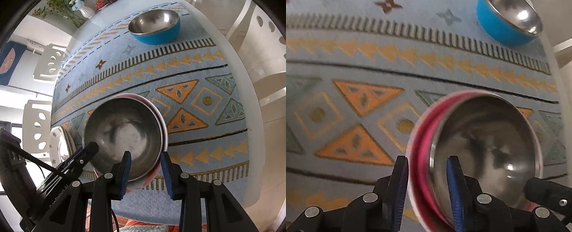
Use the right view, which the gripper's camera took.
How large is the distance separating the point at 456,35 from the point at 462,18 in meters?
0.048

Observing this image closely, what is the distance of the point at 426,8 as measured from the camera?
281mm

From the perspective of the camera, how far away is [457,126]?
0.495 feet

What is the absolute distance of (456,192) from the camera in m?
0.085

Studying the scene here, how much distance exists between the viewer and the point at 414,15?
26.9cm

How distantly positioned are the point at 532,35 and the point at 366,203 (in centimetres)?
30.3

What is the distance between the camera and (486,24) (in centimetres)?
26.8

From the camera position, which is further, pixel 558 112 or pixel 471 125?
pixel 558 112

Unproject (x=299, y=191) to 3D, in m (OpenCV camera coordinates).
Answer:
(-0.133, 0.079, 0.155)

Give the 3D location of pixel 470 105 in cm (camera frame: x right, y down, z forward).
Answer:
(3.3, -0.8, 15.2)

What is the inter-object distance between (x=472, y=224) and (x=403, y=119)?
158 mm

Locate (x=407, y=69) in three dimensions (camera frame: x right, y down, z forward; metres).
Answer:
(-0.027, -0.057, 0.234)

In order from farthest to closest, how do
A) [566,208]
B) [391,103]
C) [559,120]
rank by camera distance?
1. [559,120]
2. [391,103]
3. [566,208]

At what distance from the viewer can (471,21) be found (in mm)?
301

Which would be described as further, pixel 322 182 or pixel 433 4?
pixel 433 4

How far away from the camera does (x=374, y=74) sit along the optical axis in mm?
220

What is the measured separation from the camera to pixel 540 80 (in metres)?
0.303

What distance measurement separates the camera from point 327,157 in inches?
6.97

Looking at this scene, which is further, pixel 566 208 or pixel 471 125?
pixel 471 125

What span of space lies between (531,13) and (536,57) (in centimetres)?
8.8

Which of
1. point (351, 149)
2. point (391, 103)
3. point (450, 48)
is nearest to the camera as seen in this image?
point (351, 149)

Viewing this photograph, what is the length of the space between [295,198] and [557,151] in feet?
1.208

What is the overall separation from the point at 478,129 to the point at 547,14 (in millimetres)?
1463
